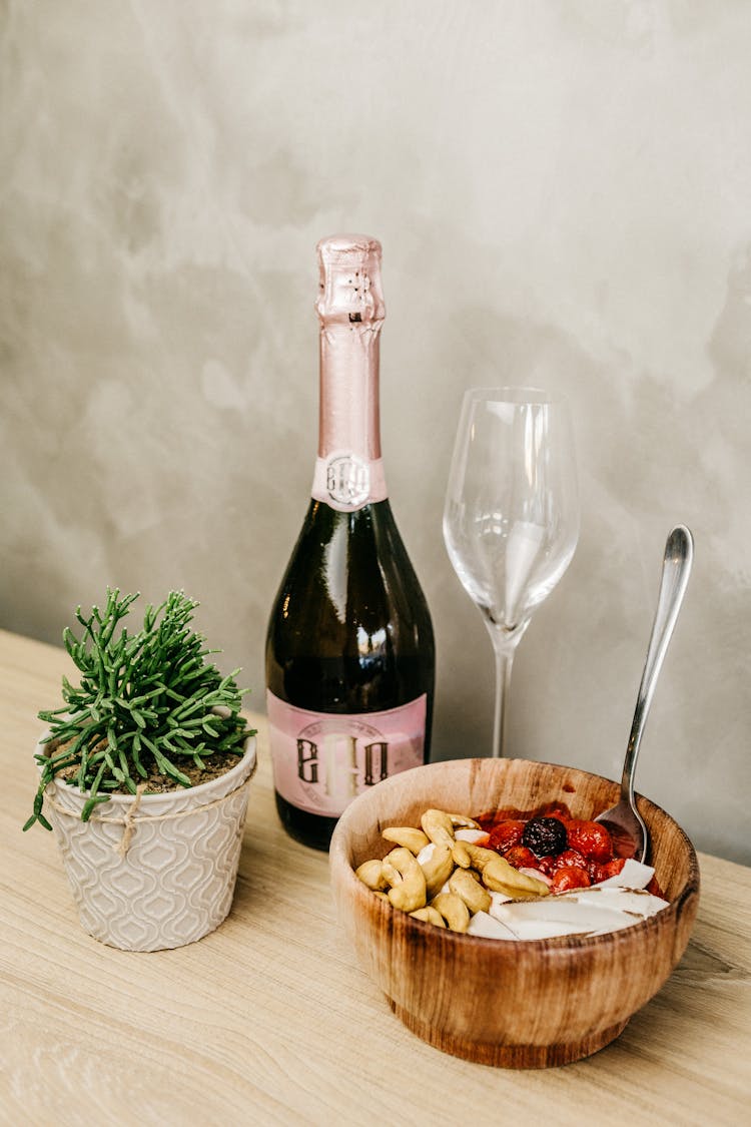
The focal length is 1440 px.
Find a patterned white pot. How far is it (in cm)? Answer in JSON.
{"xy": [153, 858], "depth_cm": 65.2}
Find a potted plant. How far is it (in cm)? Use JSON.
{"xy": [145, 777], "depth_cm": 65.4}
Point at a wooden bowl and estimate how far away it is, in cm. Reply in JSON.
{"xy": [509, 973], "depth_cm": 55.5}
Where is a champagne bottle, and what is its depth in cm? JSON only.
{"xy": [346, 587], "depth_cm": 76.4}
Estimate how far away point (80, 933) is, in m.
0.69
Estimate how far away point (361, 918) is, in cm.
58.2
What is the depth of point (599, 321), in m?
0.74
